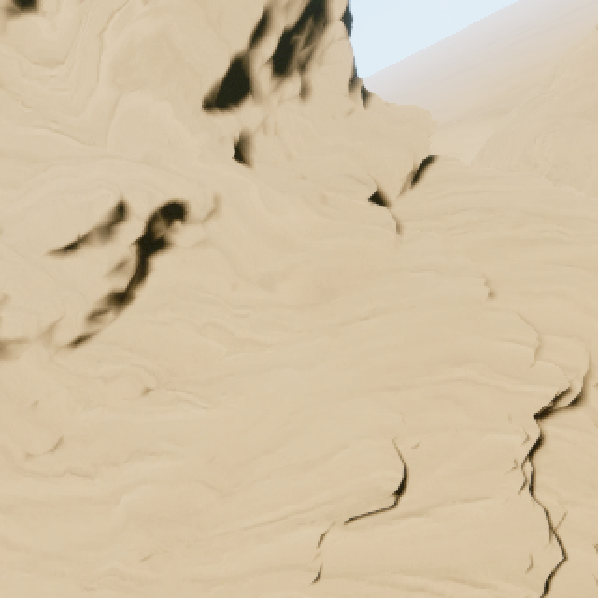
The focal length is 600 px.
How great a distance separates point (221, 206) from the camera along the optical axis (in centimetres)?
2502

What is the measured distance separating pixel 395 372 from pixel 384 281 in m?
4.26

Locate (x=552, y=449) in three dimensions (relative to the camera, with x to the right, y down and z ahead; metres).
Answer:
(8.63, 5.30, 21.04)

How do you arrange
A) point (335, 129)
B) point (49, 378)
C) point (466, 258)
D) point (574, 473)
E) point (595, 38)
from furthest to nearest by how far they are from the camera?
point (595, 38), point (335, 129), point (466, 258), point (49, 378), point (574, 473)

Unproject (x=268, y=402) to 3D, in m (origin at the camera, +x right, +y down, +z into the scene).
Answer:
(-1.19, 3.92, 21.89)

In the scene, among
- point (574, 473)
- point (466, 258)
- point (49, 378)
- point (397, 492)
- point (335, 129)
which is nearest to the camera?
point (397, 492)

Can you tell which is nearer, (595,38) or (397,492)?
(397,492)

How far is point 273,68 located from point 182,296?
10551 mm

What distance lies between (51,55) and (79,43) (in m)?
2.07

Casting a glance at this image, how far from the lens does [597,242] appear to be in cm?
2586

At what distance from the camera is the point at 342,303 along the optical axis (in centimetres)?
2429

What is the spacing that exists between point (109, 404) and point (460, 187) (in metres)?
18.1

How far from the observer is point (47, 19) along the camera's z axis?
1071 inches

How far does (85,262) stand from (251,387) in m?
8.07

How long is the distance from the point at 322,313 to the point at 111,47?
13327 millimetres

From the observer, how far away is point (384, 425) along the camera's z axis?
20.1 metres

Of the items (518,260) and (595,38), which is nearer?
(518,260)

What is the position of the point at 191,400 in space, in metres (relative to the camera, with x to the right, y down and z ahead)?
(-4.16, 3.97, 22.35)

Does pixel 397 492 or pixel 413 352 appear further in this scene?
pixel 413 352

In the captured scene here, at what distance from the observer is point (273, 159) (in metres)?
27.3

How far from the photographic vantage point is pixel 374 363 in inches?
866

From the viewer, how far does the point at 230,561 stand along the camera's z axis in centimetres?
1882

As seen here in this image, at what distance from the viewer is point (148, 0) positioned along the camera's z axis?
81.2 feet
